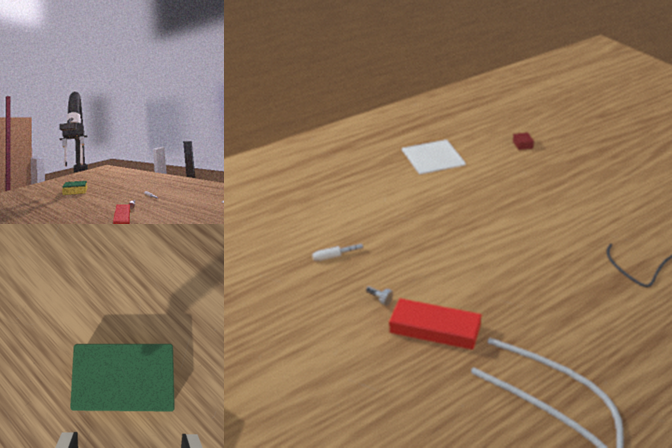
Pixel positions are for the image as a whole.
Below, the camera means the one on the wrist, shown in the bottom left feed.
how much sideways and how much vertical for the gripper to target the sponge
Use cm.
left: 0.7, up: 0.7
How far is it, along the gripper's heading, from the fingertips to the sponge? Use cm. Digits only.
7.4
